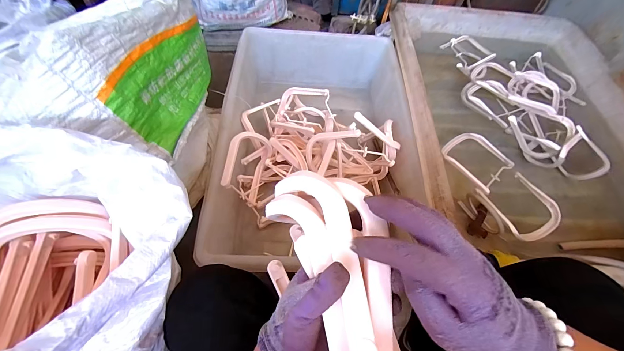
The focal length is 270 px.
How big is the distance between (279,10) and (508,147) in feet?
3.525

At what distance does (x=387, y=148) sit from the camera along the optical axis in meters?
0.850

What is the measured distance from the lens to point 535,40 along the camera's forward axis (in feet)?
4.253

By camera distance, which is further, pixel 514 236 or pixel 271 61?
pixel 271 61

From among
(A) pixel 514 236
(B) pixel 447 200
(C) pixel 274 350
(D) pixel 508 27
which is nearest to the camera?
(C) pixel 274 350

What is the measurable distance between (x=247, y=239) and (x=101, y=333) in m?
0.601

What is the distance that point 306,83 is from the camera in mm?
1201

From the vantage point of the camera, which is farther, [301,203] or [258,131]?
[258,131]

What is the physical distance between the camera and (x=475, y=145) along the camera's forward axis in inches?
35.28

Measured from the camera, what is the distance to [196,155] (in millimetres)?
785

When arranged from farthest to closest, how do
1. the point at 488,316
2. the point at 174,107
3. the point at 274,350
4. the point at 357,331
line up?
the point at 174,107, the point at 274,350, the point at 357,331, the point at 488,316

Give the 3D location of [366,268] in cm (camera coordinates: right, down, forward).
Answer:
(4.8, 8.2, 23.7)

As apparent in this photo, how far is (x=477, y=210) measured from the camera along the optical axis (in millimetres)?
833

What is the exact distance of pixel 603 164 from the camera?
0.924 m

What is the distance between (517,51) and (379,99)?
0.930 metres

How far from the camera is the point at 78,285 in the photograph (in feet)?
1.094

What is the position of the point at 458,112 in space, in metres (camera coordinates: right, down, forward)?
(0.567, -0.242, 1.034)

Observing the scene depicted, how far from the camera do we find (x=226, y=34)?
1.210m

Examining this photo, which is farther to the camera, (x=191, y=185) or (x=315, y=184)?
(x=191, y=185)

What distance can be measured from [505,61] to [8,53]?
1.734 m

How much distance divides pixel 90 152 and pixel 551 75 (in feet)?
5.339

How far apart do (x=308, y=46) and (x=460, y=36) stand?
2.357 ft

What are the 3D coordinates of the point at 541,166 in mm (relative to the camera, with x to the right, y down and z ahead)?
(805, -31, 941)
